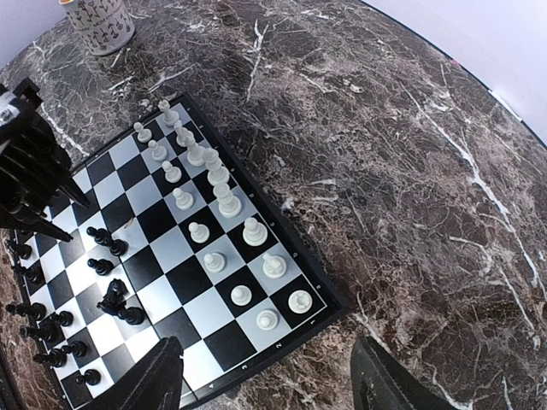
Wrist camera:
**Question:** left or right for the board at (185, 301)
(A) left (B) right
**Answer:** (A) left

**Question:** left or right for the small black pawn at (91, 376)
(A) right (B) left
**Answer:** (B) left

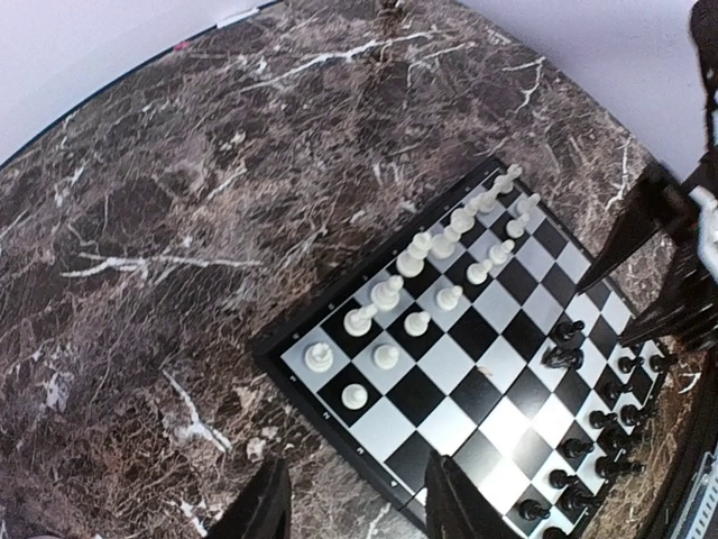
**Question:** left or right for the board at (469, 392)
(A) right (B) left
**Answer:** (A) right

**Question:** left or right for the small black pawn at (530, 510)
(A) left (B) right
**Answer:** (B) right

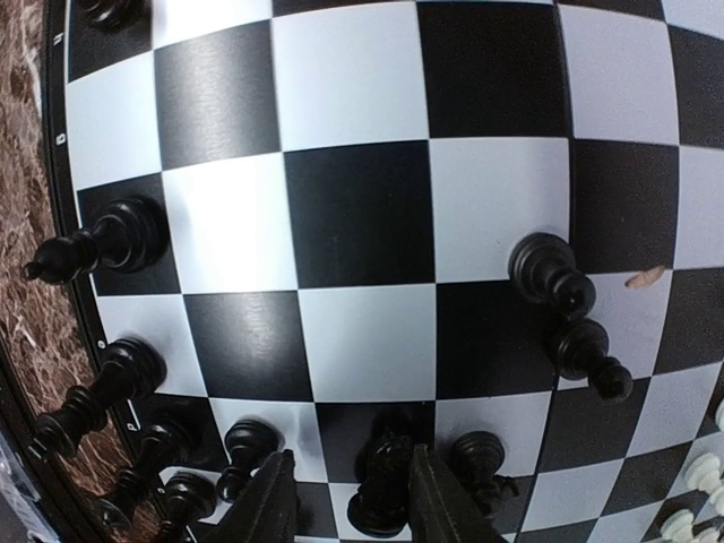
**Question:** left or right for the black pawn at (541, 266)
(A) left (B) right
**Answer:** (B) right

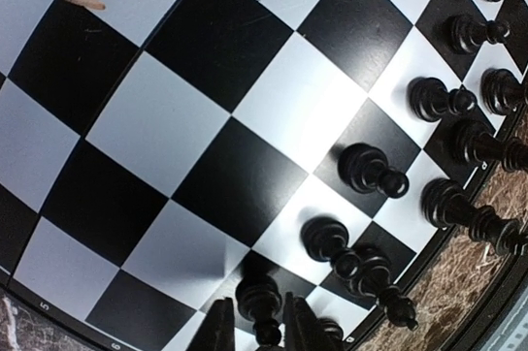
**Question:** left or right for the board at (147, 143)
(A) left (B) right
**Answer:** (A) left

